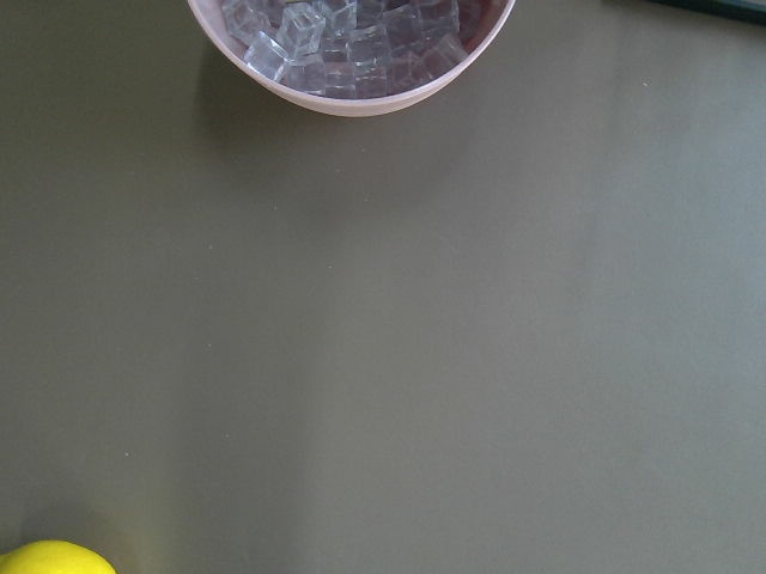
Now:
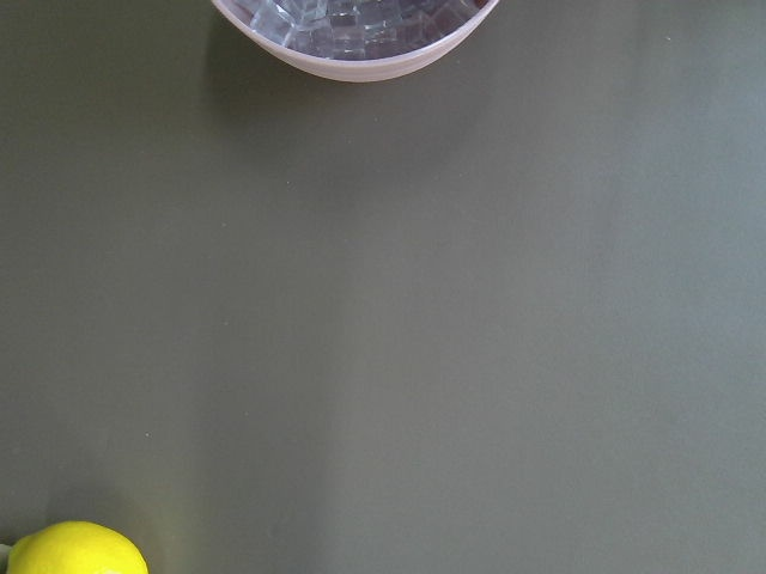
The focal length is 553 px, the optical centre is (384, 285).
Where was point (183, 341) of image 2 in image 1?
[166, 362]
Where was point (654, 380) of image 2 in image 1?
[624, 411]
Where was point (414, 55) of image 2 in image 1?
[404, 97]
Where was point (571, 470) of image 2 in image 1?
[543, 497]
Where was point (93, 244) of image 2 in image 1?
[79, 263]
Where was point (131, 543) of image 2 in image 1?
[106, 562]
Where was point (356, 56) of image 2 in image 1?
[346, 93]
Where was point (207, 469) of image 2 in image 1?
[186, 490]
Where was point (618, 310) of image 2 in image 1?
[591, 342]
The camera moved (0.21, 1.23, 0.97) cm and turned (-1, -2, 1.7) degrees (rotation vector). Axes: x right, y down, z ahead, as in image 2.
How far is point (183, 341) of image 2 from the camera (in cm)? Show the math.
In image 1: (166, 362)
Lens distortion: small
With the camera's turn undone = (166, 362) rotated by (1, 2, -1.7) degrees = (191, 357)
Parallax in y = 357 - 341 = 16 px
Pixels from centre = 357 - 285 = 72 px
Depth = (focal length * move down - pixels from centre * move ahead) / parallax = (553 * 1.23 - 72 * 0.97) / 16 = (680.19 - 69.84) / 16 = 610.35 / 16 = 38.1 cm
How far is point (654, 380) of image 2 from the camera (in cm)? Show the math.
In image 1: (624, 411)
Lens distortion: small
With the camera's turn undone = (624, 411) rotated by (1, 2, -1.7) degrees = (650, 395)
Parallax in y = 395 - 380 = 15 px
Pixels from centre = 395 - 285 = 110 px
Depth = (focal length * move down - pixels from centre * move ahead) / parallax = (553 * 1.23 - 110 * 0.97) / 15 = (680.19 - 106.7) / 15 = 573.49 / 15 = 38.2 cm
